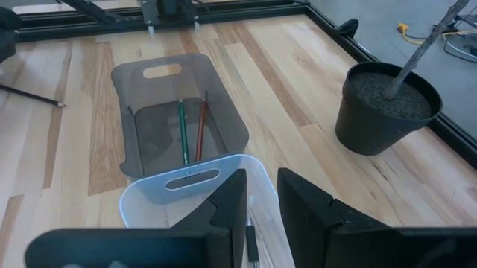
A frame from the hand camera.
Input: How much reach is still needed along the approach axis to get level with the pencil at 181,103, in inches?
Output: That'd be 12.0 inches.
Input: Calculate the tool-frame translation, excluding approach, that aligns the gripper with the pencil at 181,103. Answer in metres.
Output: You'd move 0.108 metres to the left and 0.038 metres down.
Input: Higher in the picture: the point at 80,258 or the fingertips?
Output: The fingertips are higher in the picture.
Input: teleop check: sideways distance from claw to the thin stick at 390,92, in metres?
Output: That's 0.191 metres to the right.
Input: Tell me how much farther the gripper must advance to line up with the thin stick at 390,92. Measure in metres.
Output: Close to 0.226 metres.
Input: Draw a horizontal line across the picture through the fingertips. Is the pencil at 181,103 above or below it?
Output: The pencil at 181,103 appears above the fingertips in the picture.
